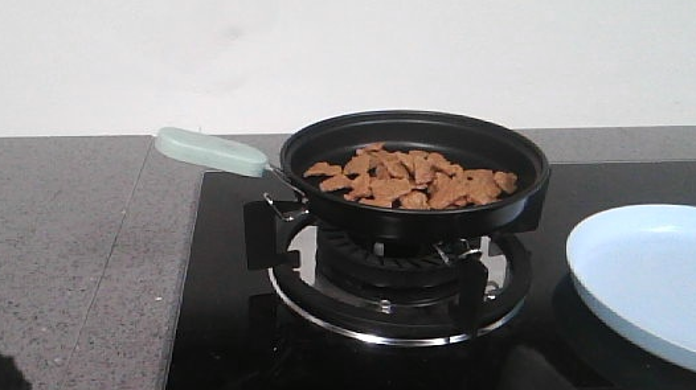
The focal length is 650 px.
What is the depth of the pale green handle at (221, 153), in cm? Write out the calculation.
True span ≈ 6.5 cm
Edges: (155, 139), (267, 164)
Apparent span = sqrt((267 - 155)^2 + (164 - 139)^2) = 115 px
Distance = focal length * true span / apparent span = 650 * 6.5 / 115 = 36.7 cm
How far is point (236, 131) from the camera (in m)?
0.687
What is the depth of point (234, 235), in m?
0.502
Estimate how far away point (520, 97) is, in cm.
67.5
